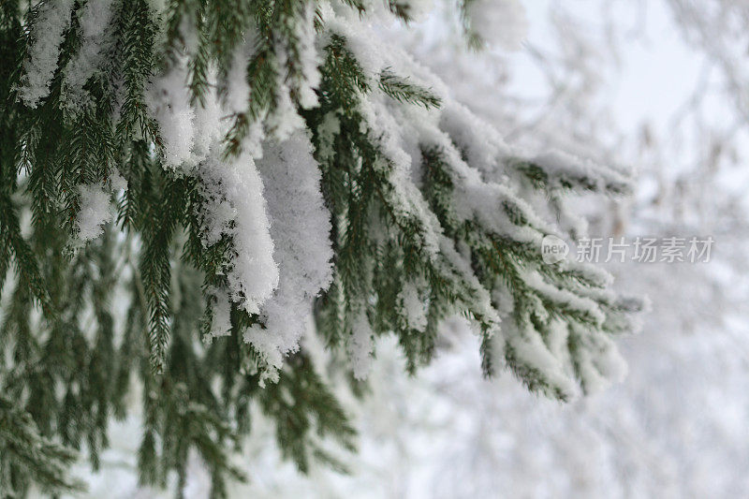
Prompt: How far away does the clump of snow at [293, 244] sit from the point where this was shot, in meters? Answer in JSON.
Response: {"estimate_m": 0.485}

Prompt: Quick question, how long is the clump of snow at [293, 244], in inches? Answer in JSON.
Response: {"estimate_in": 7.1}

